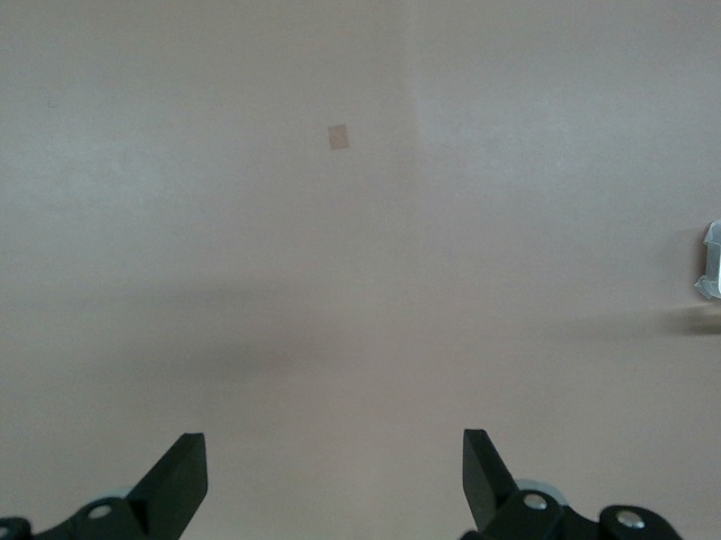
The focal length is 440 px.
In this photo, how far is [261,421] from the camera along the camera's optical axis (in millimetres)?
616

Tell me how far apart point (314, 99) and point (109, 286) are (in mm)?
371

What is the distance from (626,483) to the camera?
0.623 meters

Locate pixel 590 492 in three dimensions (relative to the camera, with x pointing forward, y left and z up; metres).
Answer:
(0.626, -0.328, -0.315)

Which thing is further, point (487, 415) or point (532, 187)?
point (487, 415)

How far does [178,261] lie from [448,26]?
0.457m

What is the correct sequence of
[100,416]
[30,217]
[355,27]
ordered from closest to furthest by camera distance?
1. [355,27]
2. [30,217]
3. [100,416]

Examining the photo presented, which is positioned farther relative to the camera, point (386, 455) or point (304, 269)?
point (386, 455)

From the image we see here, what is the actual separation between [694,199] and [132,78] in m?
0.736

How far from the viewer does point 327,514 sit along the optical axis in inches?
25.11

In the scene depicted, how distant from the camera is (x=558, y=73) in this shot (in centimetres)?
53.7

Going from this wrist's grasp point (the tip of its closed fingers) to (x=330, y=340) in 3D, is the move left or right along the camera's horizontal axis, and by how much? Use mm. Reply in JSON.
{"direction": "left", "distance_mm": 35}

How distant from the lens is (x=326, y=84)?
1.784 feet

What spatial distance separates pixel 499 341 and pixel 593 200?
22.0 cm

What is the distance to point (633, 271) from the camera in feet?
1.890

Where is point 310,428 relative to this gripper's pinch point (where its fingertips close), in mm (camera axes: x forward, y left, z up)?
(452, 66, -155)

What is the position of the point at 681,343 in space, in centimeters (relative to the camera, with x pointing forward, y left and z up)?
(59.0, -43.3, -9.4)

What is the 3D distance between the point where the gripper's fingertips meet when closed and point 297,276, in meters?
0.429

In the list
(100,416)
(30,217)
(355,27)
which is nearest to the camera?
(355,27)

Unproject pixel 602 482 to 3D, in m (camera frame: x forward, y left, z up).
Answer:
(0.623, -0.343, -0.299)

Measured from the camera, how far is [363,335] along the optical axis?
0.594 meters

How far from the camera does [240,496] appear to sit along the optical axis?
2.082 feet

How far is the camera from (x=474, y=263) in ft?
1.894

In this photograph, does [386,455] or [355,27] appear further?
[386,455]

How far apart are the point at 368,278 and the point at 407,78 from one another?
10.14 inches

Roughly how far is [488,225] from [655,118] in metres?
0.245

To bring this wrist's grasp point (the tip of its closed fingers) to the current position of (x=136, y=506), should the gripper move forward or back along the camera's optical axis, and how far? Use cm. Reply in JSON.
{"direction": "back", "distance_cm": 5.2}
